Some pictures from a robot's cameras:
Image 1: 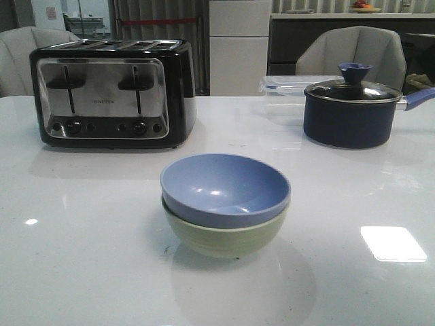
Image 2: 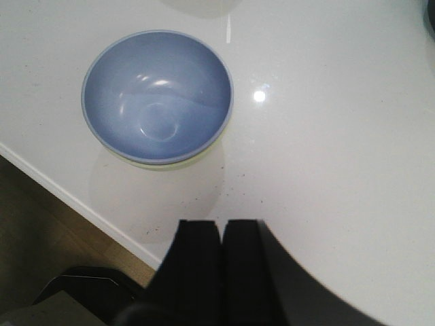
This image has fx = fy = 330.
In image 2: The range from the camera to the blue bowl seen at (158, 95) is 360 mm.
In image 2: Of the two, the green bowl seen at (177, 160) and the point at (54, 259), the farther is the point at (54, 259).
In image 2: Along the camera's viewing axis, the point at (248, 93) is 384 mm out.
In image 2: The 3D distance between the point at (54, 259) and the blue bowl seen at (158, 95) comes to 864 mm.
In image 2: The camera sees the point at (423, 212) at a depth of 329 mm.
